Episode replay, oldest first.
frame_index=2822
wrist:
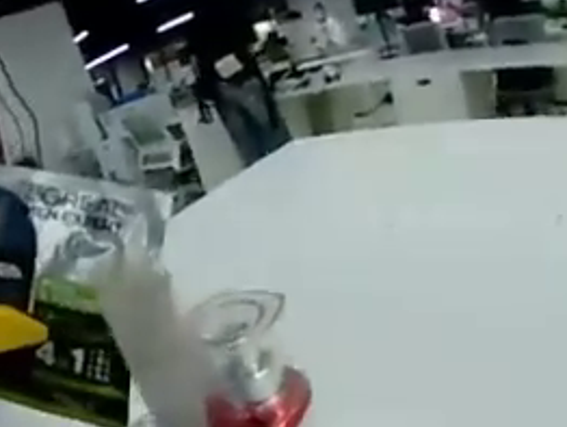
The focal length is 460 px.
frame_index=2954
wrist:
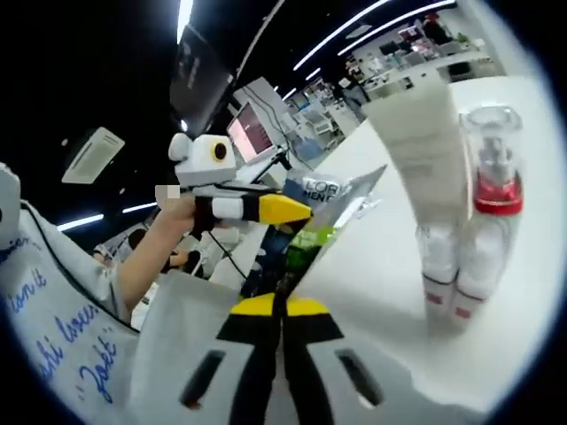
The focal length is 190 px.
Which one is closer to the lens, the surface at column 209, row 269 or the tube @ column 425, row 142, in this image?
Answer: That's the tube @ column 425, row 142.
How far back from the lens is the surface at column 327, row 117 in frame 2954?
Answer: Its depth is about 2.93 m.
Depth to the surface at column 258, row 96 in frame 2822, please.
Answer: Approximately 2.62 m.
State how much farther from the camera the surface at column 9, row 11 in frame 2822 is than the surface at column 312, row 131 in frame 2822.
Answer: Looks like 0.66 m.
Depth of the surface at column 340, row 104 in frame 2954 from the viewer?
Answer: The surface at column 340, row 104 in frame 2954 sits about 2.48 m away.
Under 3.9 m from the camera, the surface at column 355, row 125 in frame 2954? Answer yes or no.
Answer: yes
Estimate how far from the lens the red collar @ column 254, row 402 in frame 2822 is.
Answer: Maybe 0.16 m.
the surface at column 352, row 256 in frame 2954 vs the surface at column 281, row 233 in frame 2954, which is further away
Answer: I'd go with the surface at column 352, row 256 in frame 2954.
